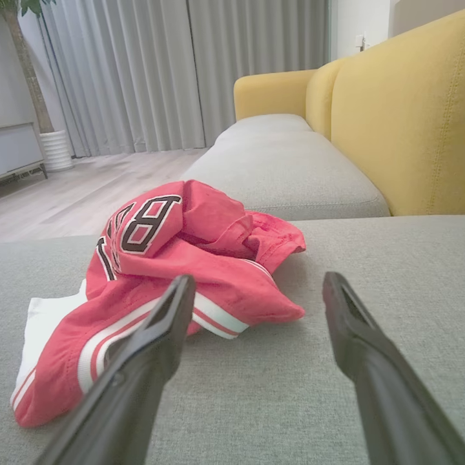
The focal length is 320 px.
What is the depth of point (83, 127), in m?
3.77
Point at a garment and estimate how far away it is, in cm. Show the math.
Location: (183, 231)
Edge pixels: (25, 336), (293, 226)
Apparent span = √((293 − 25)² + (336 − 226)²) = 290 px
True span ≈ 27.1 cm
Distance = focal length × true span ÷ apparent span = 320 × 27.1 ÷ 290 = 29.9 cm
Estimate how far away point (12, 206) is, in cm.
214.7
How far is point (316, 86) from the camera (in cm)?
199.9
